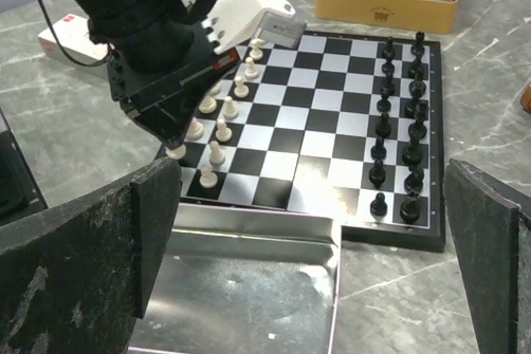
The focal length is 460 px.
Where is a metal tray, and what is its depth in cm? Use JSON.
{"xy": [240, 311], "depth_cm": 36.6}
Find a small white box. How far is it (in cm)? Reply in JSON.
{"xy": [72, 33], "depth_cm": 56.5}
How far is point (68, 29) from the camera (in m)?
0.571
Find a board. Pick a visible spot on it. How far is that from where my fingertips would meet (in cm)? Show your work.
Where the fingertips would meet: at (310, 170), depth ≈ 14.9 cm
Board: at (296, 165), depth ≈ 44.8 cm
Forward = object depth − fingertip depth = 44.8 − 14.9 = 29.9 cm
Right of the fingertips ≈ -2.5 cm
Down from the fingertips ≈ 3.2 cm
Distance = √(forward² + right² + down²) = √(29.9² + (-2.5)² + 3.2²) = 30.2 cm
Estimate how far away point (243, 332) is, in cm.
35.5
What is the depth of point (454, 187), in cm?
13.7
